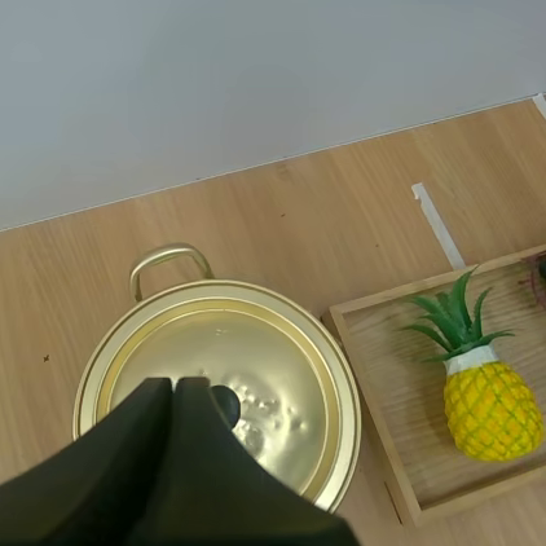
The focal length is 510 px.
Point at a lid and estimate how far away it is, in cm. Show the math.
Pixel: (234, 334)
Endpoints: (108, 334), (359, 406)
Span in pixels = √((359 - 108)² + (406 - 334)²) = 261 px
True span ≈ 16.1 cm
Depth = focal length × true span / span in pixels = 510 × 16.1 / 261 = 31.5 cm
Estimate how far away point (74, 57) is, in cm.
28.4
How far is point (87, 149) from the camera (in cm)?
36.0
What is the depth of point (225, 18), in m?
0.294
